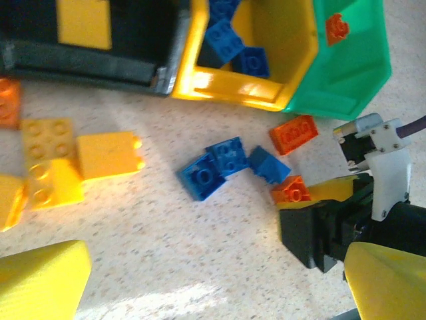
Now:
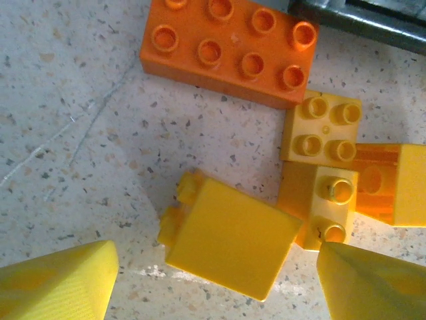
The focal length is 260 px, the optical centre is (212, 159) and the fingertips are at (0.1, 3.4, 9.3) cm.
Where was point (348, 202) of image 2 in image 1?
[46, 175]
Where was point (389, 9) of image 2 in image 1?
[39, 67]
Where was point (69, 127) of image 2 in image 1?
out of view
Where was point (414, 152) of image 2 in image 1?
[86, 139]
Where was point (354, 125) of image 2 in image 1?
[68, 132]
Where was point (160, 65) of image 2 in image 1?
out of view
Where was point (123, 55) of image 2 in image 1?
out of view
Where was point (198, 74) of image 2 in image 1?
out of view
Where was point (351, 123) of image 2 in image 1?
[66, 132]
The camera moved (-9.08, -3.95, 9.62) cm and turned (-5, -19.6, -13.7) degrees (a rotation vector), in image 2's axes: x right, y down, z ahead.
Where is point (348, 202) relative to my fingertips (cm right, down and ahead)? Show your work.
In image 1: (46, 175)
Lens distortion: small
Without the rotation = (46, 175) rotated by (5, 19.6, 13.7) degrees = (154, 127)
Parallax in x = 154 - 348 = -194 px
Pixels from centre = 154 - 212 = -58 px
Depth = (focal length * move right - pixels from centre * move ahead) / parallax = (260 * (-9.08) - (-58) * 9.62) / (-194) = (-2360.8 - (-557.96)) / (-194) = -1802.84 / (-194) = 9.3 cm
Right of the camera = (x - centre x) * depth / focal length = (348 - 212) * 9.3 / 260 = 4.9 cm
Down from the camera = (y - centre y) * depth / focal length = (202 - 159) * 9.3 / 260 = 1.5 cm
Offset = (right, down, depth) - fingertips = (4.9, 1.5, 9.3) - (0.1, 3.4, 9.3) = (4.8, -1.9, 0.0) cm
Would closing now pinch that exact spot? maybe
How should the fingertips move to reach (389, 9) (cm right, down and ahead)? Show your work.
In image 1: (39, 67)
Lens distortion: small
Without the rotation = (39, 67) rotated by (5, 19.6, 13.7) degrees = (168, 30)
Parallax in x = 168 - 389 = -221 px
Pixels from centre = 168 - 212 = -44 px
Depth = (focal length * move right - pixels from centre * move ahead) / parallax = (260 * (-9.08) - (-44) * 9.62) / (-221) = (-2360.8 - (-423.28)) / (-221) = -1937.52 / (-221) = 8.8 cm
Right of the camera = (x - centre x) * depth / focal length = (389 - 212) * 8.8 / 260 = 6.0 cm
Down from the camera = (y - centre y) * depth / focal length = (9 - 159) * 8.8 / 260 = -5.1 cm
Offset = (right, down, depth) - fingertips = (6.0, -5.1, 8.8) - (0.1, 3.4, 9.3) = (5.9, -8.5, -0.5) cm
Would closing now pinch that exact spot? no
